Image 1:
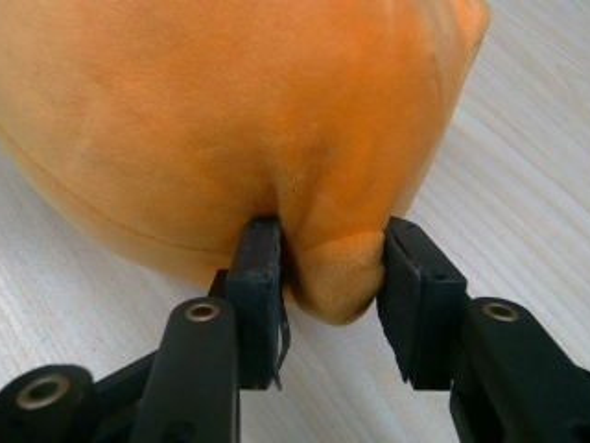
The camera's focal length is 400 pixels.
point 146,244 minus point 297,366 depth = -0.045 metres
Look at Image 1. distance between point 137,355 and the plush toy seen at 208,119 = 0.090 metres
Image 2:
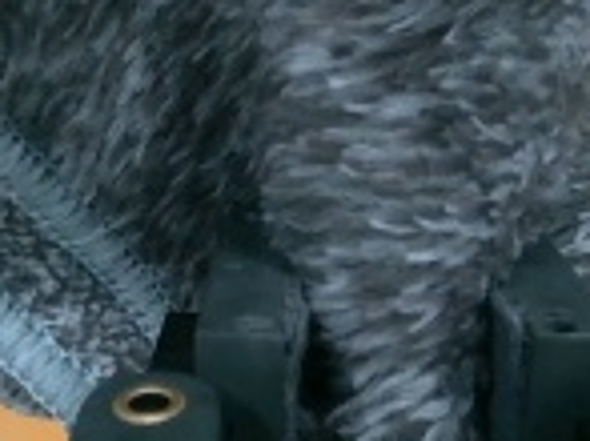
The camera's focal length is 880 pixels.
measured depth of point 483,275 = 0.084 metres
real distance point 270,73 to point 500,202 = 0.025 metres
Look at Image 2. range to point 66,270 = 0.089 metres
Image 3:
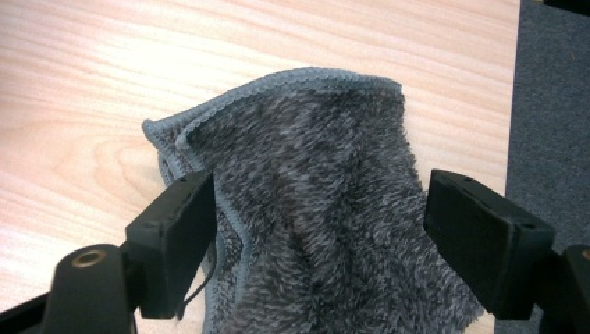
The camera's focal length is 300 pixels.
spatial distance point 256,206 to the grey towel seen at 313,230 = 0.031 metres
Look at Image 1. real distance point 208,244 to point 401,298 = 0.046 metres
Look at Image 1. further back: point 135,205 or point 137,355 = point 137,355
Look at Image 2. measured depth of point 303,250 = 0.086 metres
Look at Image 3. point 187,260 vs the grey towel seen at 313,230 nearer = point 187,260
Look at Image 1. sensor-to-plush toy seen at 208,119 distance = 0.098 metres
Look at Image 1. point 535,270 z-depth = 0.170 metres
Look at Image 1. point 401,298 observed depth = 0.081 metres
